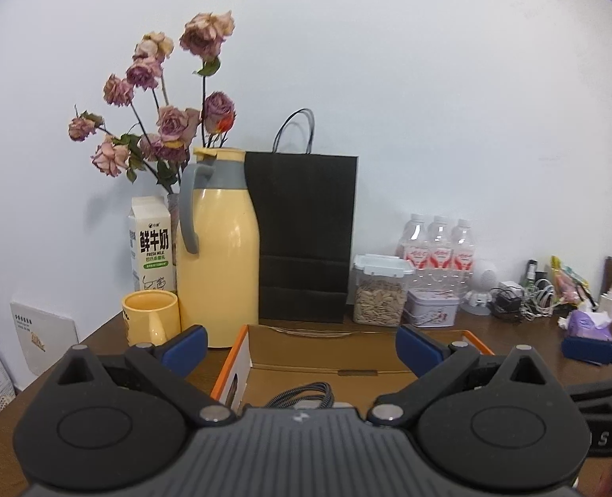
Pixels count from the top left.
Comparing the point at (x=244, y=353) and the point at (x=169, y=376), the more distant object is the point at (x=244, y=353).
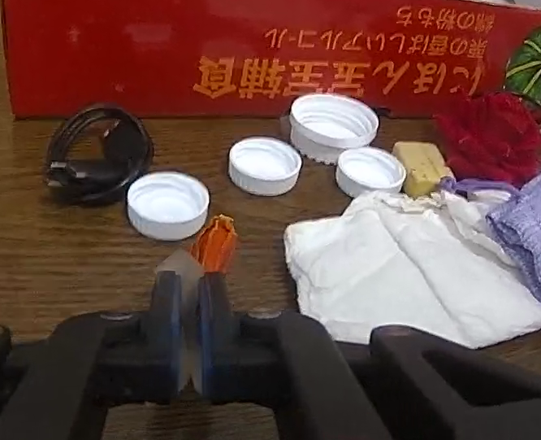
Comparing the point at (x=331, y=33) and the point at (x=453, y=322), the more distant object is the point at (x=331, y=33).
